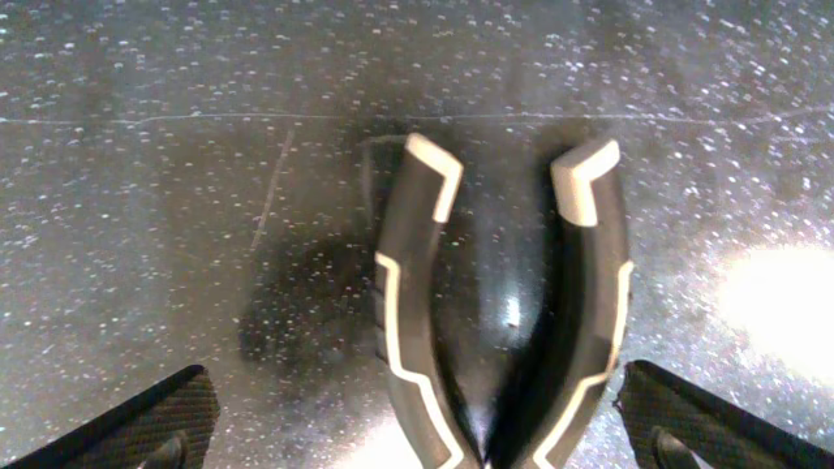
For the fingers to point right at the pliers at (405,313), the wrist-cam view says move up.
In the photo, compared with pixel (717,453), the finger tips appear higher.
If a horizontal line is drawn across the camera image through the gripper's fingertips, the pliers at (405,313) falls above it.
